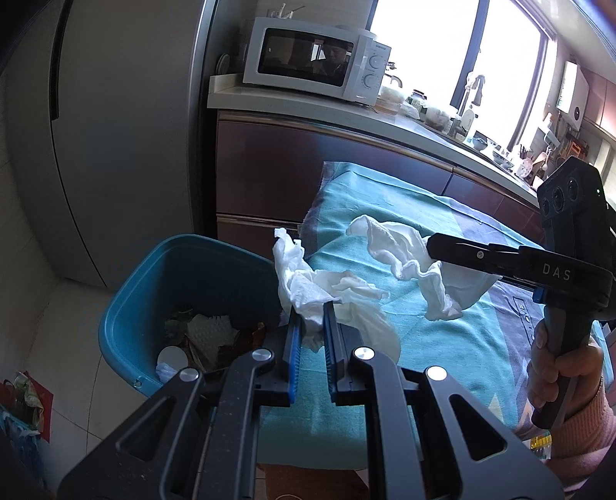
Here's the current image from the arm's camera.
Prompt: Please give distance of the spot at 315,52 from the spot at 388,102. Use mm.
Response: 370 millimeters

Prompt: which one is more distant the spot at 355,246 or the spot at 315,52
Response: The spot at 315,52 is the more distant one.

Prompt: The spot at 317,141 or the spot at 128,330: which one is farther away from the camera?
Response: The spot at 317,141 is the more distant one.

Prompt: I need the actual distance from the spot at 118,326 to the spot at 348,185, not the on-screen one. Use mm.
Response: roughly 373 millimeters

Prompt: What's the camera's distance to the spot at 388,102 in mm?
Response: It's roughly 770 millimeters from the lens.

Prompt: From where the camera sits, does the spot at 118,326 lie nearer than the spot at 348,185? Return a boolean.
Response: True

